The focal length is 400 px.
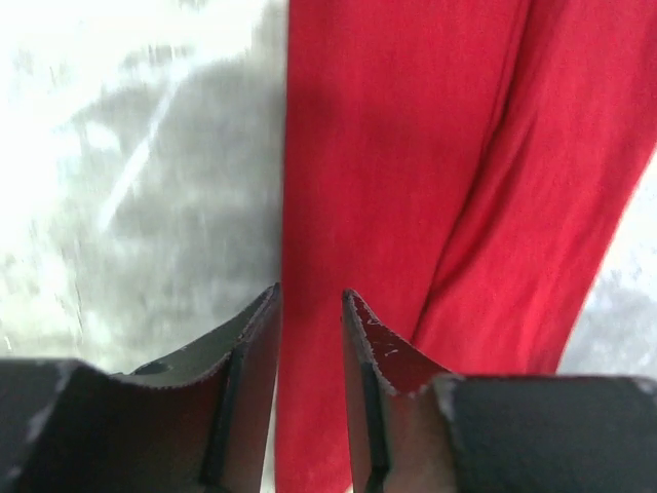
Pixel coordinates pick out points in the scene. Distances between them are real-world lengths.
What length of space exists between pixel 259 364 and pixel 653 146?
261 mm

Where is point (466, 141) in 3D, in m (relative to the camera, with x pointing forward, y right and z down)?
(0.182, 0.064, -0.049)

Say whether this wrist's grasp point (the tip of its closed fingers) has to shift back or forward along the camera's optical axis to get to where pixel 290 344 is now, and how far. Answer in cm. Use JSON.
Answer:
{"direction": "forward", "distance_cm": 4.1}

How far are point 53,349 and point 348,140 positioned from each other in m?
0.136

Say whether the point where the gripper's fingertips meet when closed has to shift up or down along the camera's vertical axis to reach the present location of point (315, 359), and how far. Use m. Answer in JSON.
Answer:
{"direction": "down", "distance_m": 0.037}

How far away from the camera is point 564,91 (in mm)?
191

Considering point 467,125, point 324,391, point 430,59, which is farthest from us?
point 324,391

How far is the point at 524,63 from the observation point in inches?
7.04

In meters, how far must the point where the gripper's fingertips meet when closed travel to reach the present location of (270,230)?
0.034

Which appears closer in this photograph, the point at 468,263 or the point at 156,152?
the point at 156,152

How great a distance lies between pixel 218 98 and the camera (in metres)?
0.135

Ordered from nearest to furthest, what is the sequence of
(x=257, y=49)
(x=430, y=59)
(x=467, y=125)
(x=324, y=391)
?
(x=257, y=49)
(x=430, y=59)
(x=467, y=125)
(x=324, y=391)

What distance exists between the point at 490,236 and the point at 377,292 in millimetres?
69

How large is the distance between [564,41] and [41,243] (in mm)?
224

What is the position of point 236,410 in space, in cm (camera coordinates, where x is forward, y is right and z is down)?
(7.6, -1.7, 3.1)

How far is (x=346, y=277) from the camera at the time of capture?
18.6cm

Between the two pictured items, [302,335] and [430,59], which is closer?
[430,59]

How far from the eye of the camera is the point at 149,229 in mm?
143

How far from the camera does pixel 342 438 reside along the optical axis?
0.757 ft

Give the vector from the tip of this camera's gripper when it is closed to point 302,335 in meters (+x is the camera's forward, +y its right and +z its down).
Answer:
(0.041, -0.006, 0.023)

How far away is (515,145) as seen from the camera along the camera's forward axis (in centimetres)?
19.2

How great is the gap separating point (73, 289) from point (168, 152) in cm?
5.9

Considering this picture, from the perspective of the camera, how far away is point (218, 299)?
16.7 cm

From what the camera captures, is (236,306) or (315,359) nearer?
(236,306)

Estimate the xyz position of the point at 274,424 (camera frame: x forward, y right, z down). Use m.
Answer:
(0.210, -0.028, 0.092)

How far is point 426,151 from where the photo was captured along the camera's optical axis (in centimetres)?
17.6

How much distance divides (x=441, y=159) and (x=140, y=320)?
14.5 cm
